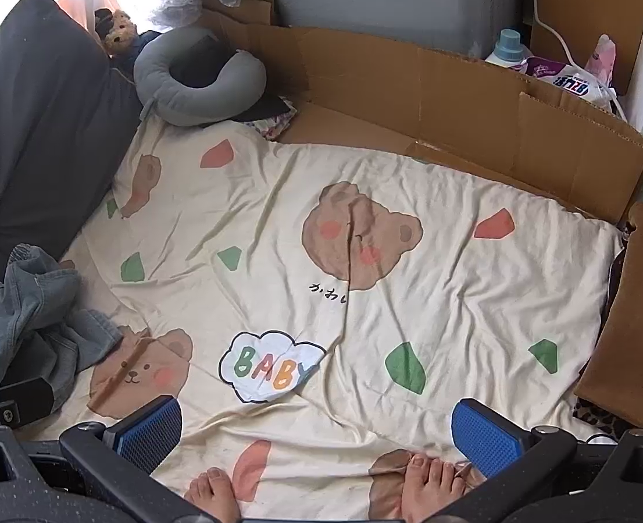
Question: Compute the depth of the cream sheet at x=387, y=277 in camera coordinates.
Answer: 69.4cm

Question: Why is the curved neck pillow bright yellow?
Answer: It's grey, not yellow.

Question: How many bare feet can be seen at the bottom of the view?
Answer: Two bare feet are visible.

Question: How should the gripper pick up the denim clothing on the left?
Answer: Pinch a fold and lift gently.

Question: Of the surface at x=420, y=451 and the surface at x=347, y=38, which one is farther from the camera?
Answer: the surface at x=347, y=38

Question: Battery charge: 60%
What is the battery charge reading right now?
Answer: The battery charge is at 60%.

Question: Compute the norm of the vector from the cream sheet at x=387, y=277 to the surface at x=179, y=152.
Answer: 51.8cm

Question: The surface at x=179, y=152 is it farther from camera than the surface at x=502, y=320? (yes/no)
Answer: yes

